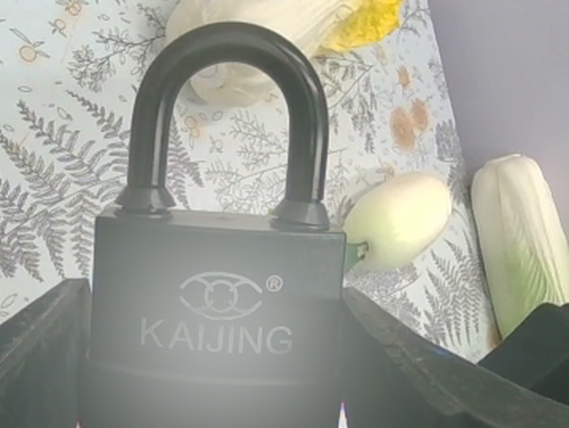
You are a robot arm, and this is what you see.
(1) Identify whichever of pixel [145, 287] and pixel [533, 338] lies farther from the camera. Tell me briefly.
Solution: Pixel [533, 338].
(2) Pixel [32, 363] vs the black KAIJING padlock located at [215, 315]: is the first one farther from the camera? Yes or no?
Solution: No.
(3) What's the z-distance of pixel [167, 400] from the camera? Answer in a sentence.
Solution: Pixel [167, 400] sits about 123 mm away.
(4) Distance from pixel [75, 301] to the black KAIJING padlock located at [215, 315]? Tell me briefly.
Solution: Around 33 mm, point to point.
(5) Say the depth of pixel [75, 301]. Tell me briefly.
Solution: About 132 mm.
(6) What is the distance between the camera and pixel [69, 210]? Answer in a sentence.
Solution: Its depth is about 299 mm.
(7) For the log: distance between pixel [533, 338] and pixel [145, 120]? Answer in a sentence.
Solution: They're about 116 mm apart.
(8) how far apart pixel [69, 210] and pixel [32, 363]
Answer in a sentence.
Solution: I'd say 211 mm.
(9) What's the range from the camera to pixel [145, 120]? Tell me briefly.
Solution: Roughly 126 mm from the viewpoint.
